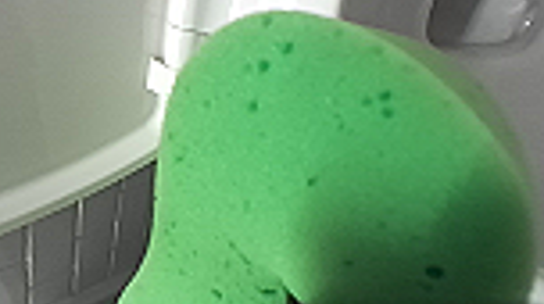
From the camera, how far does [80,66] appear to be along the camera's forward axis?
162 mm

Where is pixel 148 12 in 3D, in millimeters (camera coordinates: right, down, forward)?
(-66, -75, 167)

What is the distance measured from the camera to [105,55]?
16.4 cm

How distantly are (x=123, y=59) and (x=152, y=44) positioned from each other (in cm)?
1.7

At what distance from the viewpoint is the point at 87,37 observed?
0.516 ft

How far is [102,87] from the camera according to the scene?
0.557ft

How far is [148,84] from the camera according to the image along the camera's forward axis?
18.2cm

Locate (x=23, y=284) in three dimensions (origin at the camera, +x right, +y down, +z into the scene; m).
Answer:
(-0.474, 0.252, 0.571)

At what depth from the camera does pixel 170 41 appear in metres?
0.170

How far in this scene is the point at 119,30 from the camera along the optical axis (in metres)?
0.163

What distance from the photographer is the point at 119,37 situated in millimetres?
165

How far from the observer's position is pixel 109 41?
0.163 meters

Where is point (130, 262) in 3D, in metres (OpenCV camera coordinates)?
(-0.344, 0.270, 0.742)
